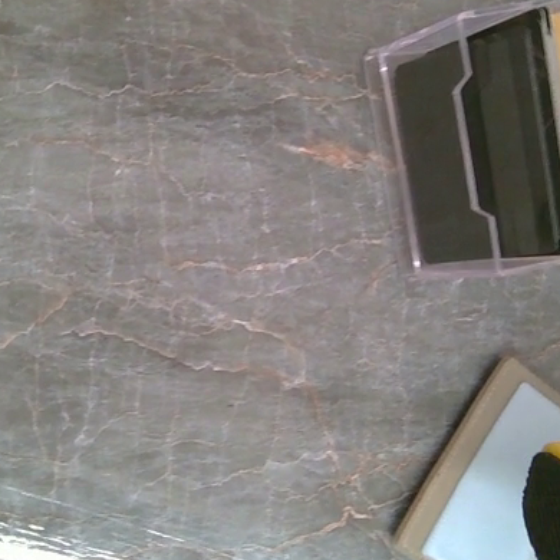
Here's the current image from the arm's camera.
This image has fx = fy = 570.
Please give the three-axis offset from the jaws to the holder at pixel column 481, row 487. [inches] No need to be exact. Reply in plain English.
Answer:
Move 4 inches to the right, 6 inches down and 5 inches forward.
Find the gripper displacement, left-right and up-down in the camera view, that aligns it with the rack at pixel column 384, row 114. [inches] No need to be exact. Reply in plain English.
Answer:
Approximately 2 inches to the right and 1 inch up.
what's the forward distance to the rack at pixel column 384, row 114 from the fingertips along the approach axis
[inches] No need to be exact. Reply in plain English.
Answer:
The rack at pixel column 384, row 114: 8 inches.
